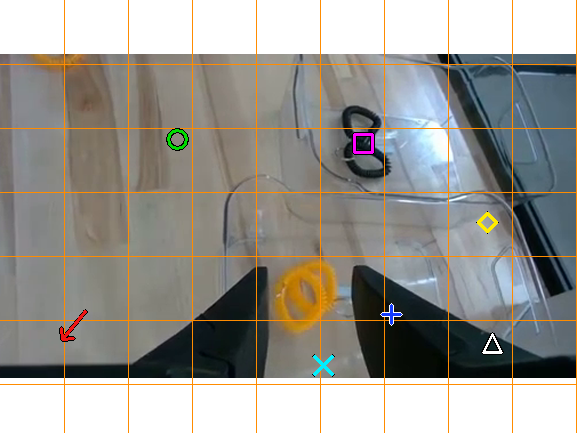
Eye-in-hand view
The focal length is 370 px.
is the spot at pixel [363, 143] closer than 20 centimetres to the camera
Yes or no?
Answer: no
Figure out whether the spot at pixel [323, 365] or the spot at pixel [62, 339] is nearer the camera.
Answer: spot at pixel [62, 339]
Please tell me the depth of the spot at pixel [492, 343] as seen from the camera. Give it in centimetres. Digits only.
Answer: 6.4
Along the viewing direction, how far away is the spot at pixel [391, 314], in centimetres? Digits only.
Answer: 8.0
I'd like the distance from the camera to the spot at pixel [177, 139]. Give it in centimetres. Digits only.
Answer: 37.5
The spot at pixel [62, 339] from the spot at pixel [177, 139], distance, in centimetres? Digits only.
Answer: 20.6
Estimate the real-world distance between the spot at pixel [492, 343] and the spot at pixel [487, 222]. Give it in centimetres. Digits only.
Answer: 44.4
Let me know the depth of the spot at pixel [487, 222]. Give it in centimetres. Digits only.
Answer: 45.6
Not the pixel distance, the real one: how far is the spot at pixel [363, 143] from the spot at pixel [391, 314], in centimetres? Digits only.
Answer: 36.9
